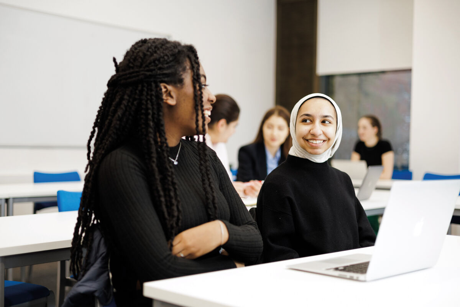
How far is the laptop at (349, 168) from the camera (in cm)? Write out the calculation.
Edges: (331, 166), (367, 168)
True span ≈ 35.5 cm
Span in the image = √((367 − 331)² + (168 − 166)²) = 36 px
Focal length ≈ 480 px
Depth = focal length × true span ÷ span in the image = 480 × 35.5 ÷ 36 = 473.3 cm
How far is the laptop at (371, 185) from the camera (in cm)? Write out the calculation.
Edges: (376, 165), (361, 200)
True span ≈ 25.8 cm
Span in the image = √((376 − 361)² + (200 − 165)²) = 38 px
Depth = focal length × true span ÷ span in the image = 480 × 25.8 ÷ 38 = 325.9 cm
